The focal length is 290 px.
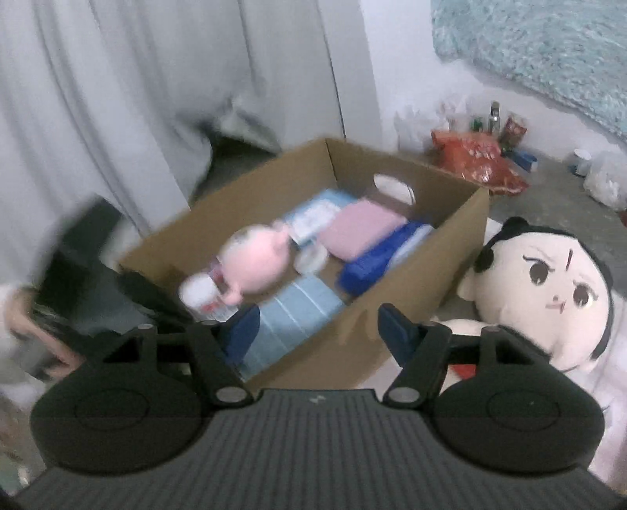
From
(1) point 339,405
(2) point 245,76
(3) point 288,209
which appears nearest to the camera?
(1) point 339,405

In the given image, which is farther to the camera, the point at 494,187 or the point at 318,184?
the point at 494,187

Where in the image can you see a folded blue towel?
[289,318]

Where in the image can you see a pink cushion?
(360, 228)

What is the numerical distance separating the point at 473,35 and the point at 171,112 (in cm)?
168.1

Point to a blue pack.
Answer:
(380,262)

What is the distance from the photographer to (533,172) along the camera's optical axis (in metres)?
1.17

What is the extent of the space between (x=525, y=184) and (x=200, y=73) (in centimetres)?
169.1

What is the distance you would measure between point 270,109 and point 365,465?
1665 mm

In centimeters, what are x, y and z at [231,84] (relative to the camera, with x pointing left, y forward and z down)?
(44.2, 133.9, -85.9)

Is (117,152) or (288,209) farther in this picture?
(117,152)

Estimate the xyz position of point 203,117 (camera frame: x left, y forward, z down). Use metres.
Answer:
(0.592, 1.375, -0.692)

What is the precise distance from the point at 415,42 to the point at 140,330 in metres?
1.81

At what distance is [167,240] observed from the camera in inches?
15.64

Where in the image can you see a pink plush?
[255, 262]

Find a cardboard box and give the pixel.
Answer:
(427, 266)

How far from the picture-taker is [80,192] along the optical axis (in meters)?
0.94

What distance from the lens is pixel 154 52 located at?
103.1 centimetres

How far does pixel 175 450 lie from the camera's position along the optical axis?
3.9 cm

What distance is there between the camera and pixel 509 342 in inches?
2.95

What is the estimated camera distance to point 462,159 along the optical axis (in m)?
1.14

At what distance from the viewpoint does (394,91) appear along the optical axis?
1.39m
